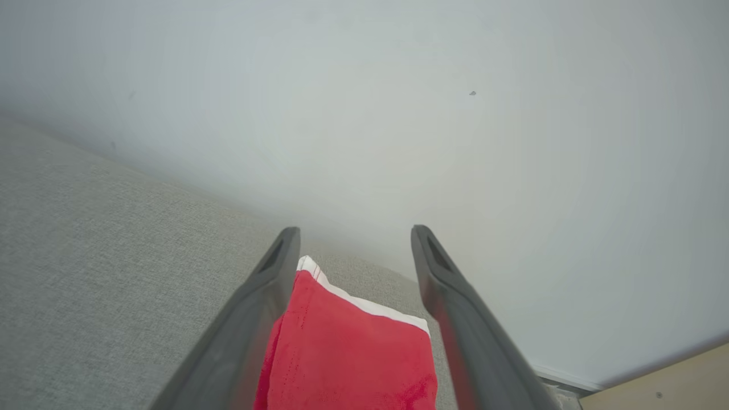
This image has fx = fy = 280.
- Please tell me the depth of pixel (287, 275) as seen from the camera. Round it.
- It's 9 centimeters away.
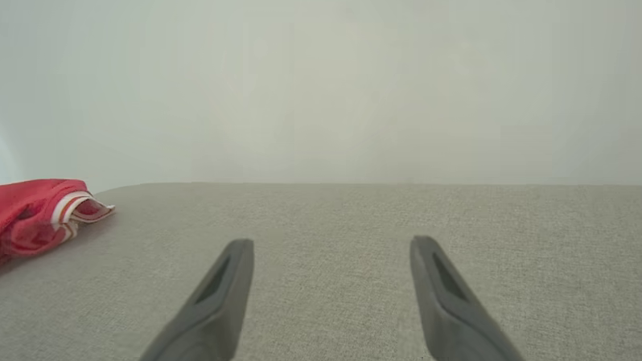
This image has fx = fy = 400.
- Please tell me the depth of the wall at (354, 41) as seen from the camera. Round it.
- It's 53 centimeters away.
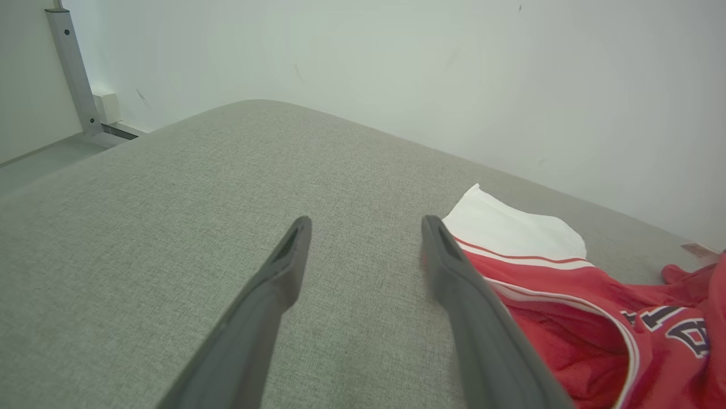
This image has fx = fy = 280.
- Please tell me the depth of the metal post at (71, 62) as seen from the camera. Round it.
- It's 61 centimeters away.
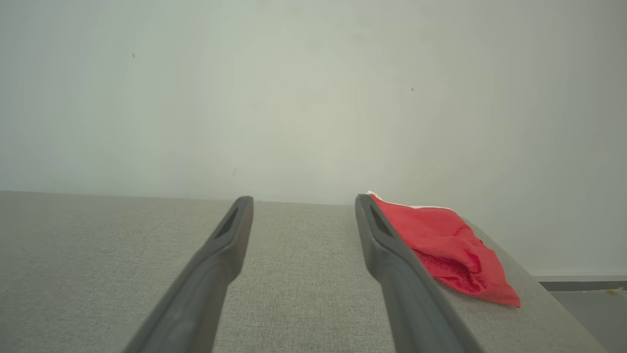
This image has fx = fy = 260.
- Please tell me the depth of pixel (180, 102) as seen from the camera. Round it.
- It's 55 centimeters away.
